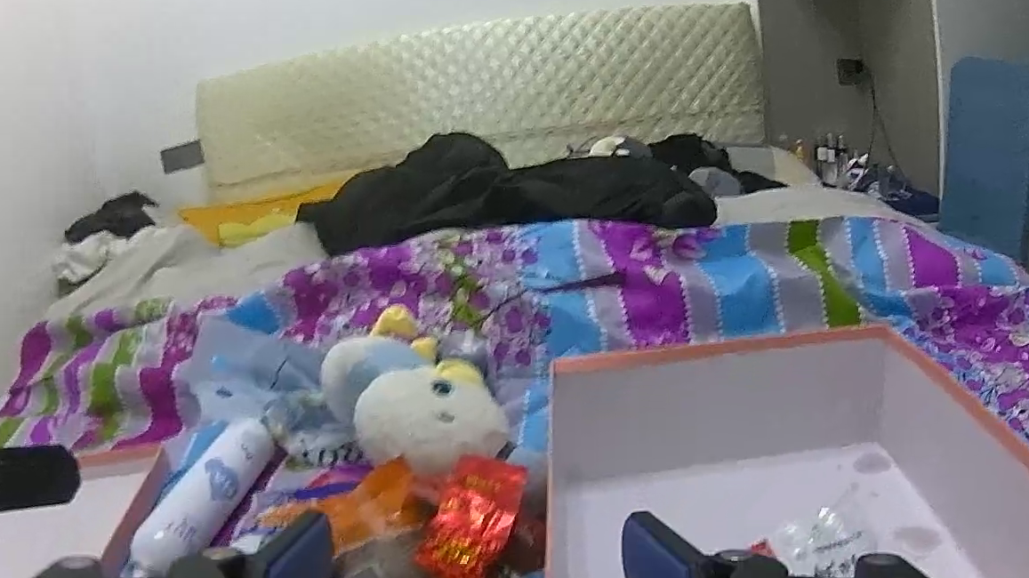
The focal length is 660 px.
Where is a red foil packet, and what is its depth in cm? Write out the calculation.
Position in the image: (478, 504)
Edge pixels: (439, 507), (509, 536)
Size in pixels = sqrt((509 - 439)^2 + (536 - 507)^2) = 76 px
Real size ≈ 5.5 cm
Distance = focal length * real size / size in pixels = 660 * 5.5 / 76 = 47.8 cm
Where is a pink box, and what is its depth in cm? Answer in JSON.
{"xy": [735, 439], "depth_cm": 55.6}
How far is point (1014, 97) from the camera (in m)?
1.147
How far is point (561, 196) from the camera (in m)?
0.998
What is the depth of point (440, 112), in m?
1.946
